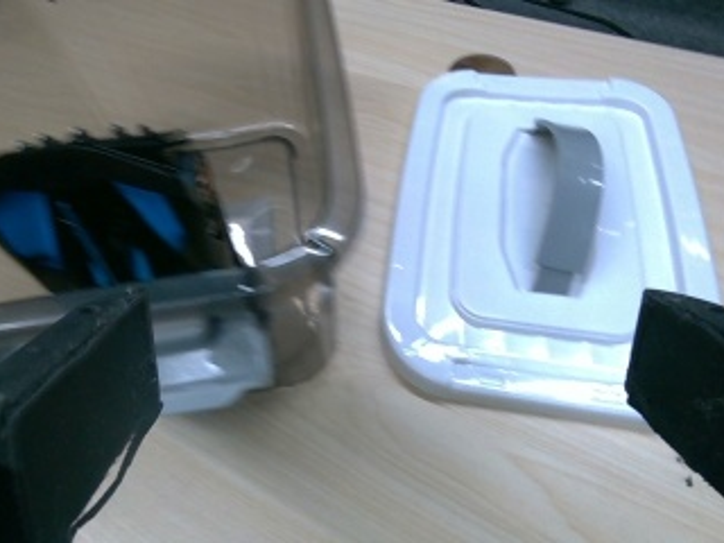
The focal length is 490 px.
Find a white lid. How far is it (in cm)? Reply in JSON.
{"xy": [505, 345], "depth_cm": 24.6}
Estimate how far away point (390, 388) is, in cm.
24.8
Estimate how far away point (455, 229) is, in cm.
29.3
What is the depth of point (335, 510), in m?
0.219
